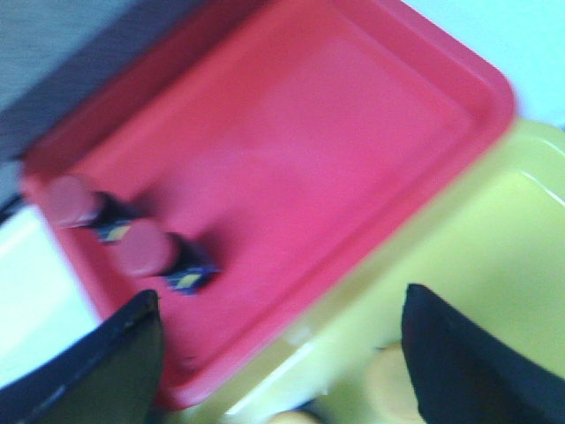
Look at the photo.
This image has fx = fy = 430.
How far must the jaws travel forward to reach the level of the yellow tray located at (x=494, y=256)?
around 160 mm
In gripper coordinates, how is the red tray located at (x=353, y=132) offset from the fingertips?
53 mm to the right, 2 mm up and 240 mm forward
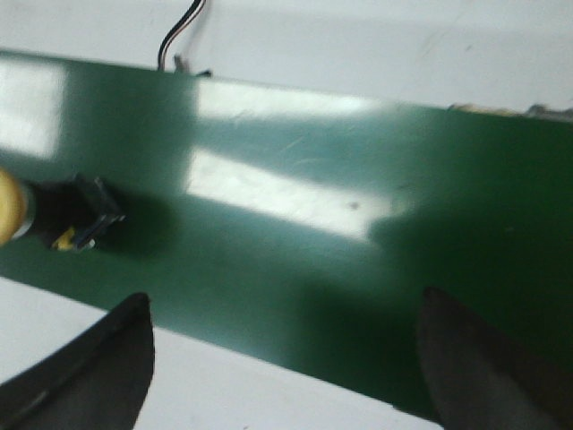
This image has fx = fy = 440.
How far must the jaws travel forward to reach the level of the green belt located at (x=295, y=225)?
around 111 mm
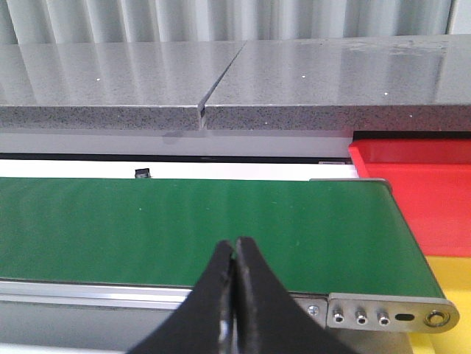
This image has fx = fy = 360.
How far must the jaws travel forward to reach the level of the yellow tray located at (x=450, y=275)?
around 174 mm
